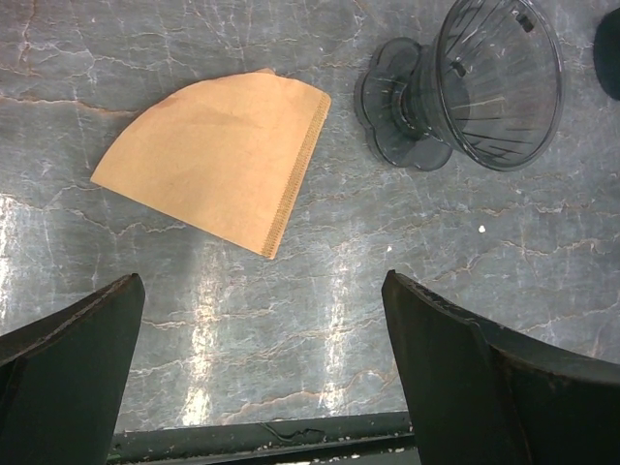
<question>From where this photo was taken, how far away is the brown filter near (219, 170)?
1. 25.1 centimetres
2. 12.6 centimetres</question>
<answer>1. 25.1 centimetres</answer>
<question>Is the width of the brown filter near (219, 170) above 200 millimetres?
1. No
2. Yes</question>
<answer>1. No</answer>
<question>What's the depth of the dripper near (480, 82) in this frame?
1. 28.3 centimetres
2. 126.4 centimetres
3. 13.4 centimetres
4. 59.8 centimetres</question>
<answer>1. 28.3 centimetres</answer>
